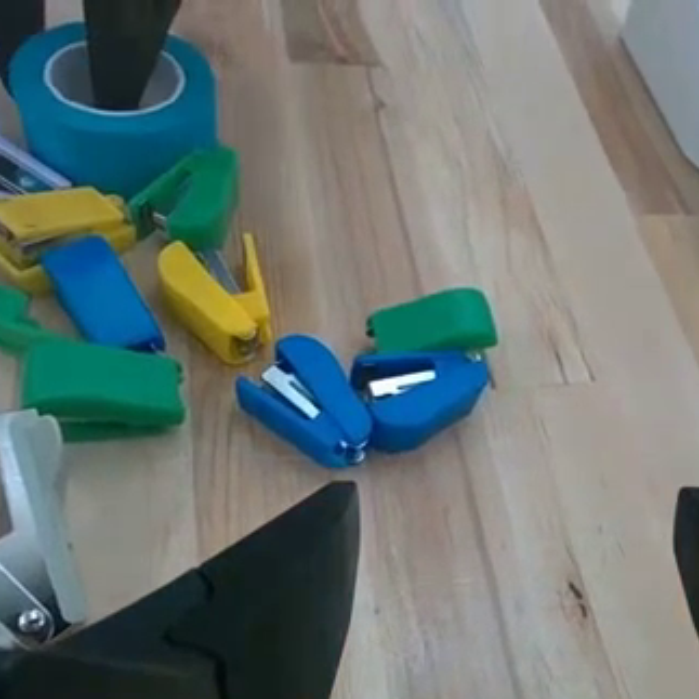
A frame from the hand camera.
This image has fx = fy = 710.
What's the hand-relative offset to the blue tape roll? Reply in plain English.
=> 11.7 cm left, 5.0 cm up and 13.3 cm forward, relative to the hand.
